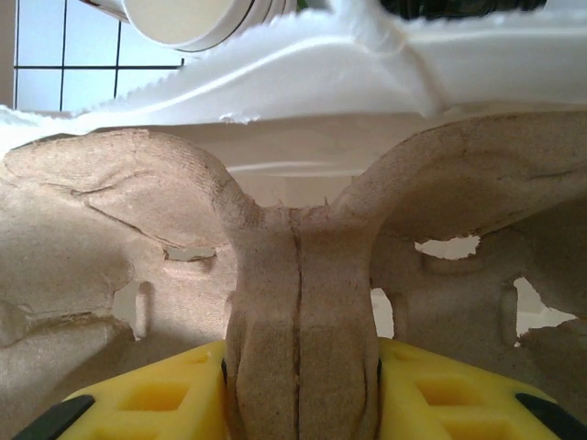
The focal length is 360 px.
Tell me the distance from the viewpoint to point <227, 387>.
1) 0.7 in
2) 3.0 in
3) 6.2 in
4) 1.4 in
2) 3.0 in
What is the distance between the camera and the brown pulp carrier at <301, 293>?
1) 5.2 in
2) 3.0 in
2) 3.0 in
Point <210, 381> and point <101, 357>: which of them is farther from the lens?
1) point <210, 381>
2) point <101, 357>
2) point <101, 357>
Depth of point <55, 387> from the viewer?
1) 4.4 in
2) 2.0 in
3) 0.9 in
1) 4.4 in
Say whether point <507, 320> is located less than 9 in from the camera that shot this.
1) No
2) Yes
2) Yes
From where this photo was taken, how far away is point <71, 375>?
1) 4.5 in
2) 9.6 in
3) 20.7 in
4) 44.5 in
1) 4.5 in
How much distance separates the camera from point <581, 302>?
1) 3.8 in
2) 12.4 in
3) 8.3 in
4) 5.6 in
1) 3.8 in
